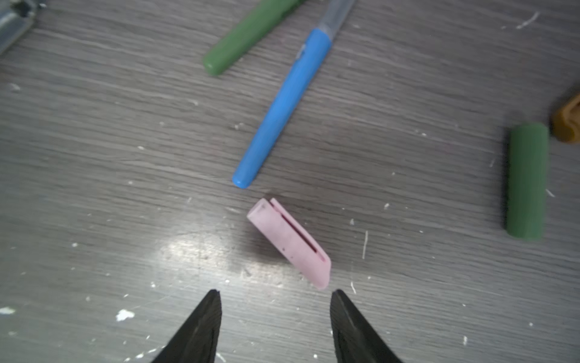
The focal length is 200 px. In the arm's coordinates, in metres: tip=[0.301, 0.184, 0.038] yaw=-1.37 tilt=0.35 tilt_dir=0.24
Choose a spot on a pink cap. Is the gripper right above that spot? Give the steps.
Pink cap: pixel (290, 243)
Where the gripper would land: (281, 267)
Gap right in the image ≈ 0.005 m
Gap up in the image ≈ 0.015 m
Image right, in the arm's axes = (cos(yaw), sin(yaw)) = (cos(-1.37), sin(-1.37)) = (0.199, -0.980)
Image up, in the arm's axes = (-sin(yaw), cos(yaw)) = (0.980, 0.199)
Move = gap right · image right + gap up · image up = 0.005 · (0.199, -0.980) + 0.015 · (0.980, 0.199) = (0.016, -0.002) m
Target = tip + move = (0.301, 0.184) + (0.016, -0.002) = (0.317, 0.182) m
Length of the move = √(0.016² + (-0.002)²) = 0.016 m
Lined up (within 0.02 m)? 0.016 < 0.02, so yes
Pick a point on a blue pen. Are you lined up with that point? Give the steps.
Blue pen: pixel (283, 104)
Where the gripper would land: (281, 267)
Gap right in the image ≈ 0.000 m
Gap up in the image ≈ 0.087 m
Image right, in the arm's axes = (cos(yaw), sin(yaw)) = (cos(-1.37), sin(-1.37)) = (0.199, -0.980)
Image up, in the arm's axes = (-sin(yaw), cos(yaw)) = (0.980, 0.199)
Move = gap right · image right + gap up · image up = 0.000 · (0.199, -0.980) + 0.087 · (0.980, 0.199) = (0.085, 0.017) m
Target = tip + move = (0.301, 0.184) + (0.085, 0.017) = (0.386, 0.201) m
Length of the move = √(0.085² + 0.017²) = 0.087 m
Lined up (within 0.02 m)? 0.087 ≥ 0.02, so no
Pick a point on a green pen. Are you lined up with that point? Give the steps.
Green pen: pixel (248, 35)
Where the gripper would land: (281, 267)
Gap right in the image ≈ -0.018 m
Gap up in the image ≈ 0.118 m
Image right, in the arm's axes = (cos(yaw), sin(yaw)) = (cos(-1.37), sin(-1.37)) = (0.199, -0.980)
Image up, in the arm's axes = (-sin(yaw), cos(yaw)) = (0.980, 0.199)
Move = gap right · image right + gap up · image up = -0.018 · (0.199, -0.980) + 0.118 · (0.980, 0.199) = (0.112, 0.041) m
Target = tip + move = (0.301, 0.184) + (0.112, 0.041) = (0.413, 0.225) m
Length of the move = √(0.112² + 0.041²) = 0.119 m
Lined up (within 0.02 m)? 0.119 ≥ 0.02, so no
